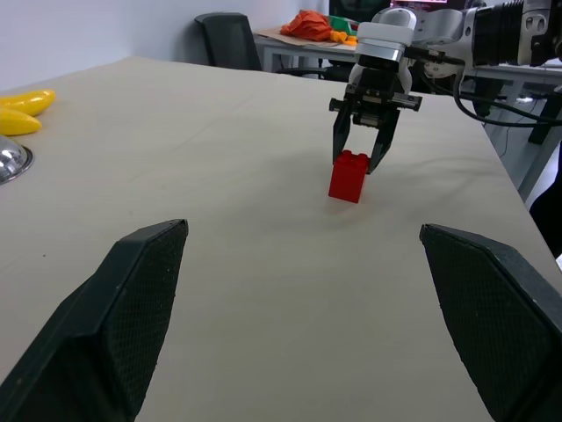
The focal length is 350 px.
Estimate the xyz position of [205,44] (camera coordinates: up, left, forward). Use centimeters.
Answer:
(50.1, 22.4, 102.6)

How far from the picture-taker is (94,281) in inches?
2.53

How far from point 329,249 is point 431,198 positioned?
14.0 centimetres

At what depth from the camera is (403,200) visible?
1.139 ft

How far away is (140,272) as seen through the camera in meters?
0.069

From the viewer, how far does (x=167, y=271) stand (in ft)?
0.280

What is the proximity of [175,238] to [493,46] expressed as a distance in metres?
0.369

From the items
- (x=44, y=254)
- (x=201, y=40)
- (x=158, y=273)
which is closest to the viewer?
(x=158, y=273)

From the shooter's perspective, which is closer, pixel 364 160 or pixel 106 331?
pixel 106 331

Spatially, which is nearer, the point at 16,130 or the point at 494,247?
the point at 494,247

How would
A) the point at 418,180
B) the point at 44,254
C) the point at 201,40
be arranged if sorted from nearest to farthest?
the point at 44,254, the point at 418,180, the point at 201,40

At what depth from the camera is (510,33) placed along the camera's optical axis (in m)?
0.317

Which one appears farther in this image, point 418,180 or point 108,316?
point 418,180

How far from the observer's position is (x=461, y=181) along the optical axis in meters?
0.384

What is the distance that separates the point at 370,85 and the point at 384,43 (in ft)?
0.122

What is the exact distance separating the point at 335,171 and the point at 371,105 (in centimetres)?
7.4

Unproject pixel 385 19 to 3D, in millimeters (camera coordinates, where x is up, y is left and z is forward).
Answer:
(172, -94, 306)

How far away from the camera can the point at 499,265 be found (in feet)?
0.231

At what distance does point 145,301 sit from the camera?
0.071m

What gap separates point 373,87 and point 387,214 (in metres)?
0.119

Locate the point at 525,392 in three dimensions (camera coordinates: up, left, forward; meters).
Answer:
(-0.032, -0.044, 0.061)

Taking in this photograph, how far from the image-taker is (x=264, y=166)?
404mm
